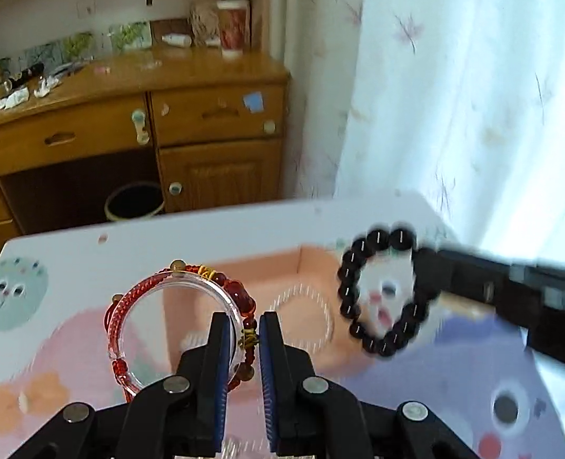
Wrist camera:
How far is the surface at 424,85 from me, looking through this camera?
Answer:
About 44.1 cm
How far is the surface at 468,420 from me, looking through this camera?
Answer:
About 24.5 cm
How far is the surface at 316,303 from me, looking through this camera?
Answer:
About 33.4 cm
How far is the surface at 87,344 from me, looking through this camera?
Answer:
About 26.7 cm
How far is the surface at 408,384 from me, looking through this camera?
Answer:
About 27.6 cm
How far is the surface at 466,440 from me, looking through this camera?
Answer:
About 22.8 cm
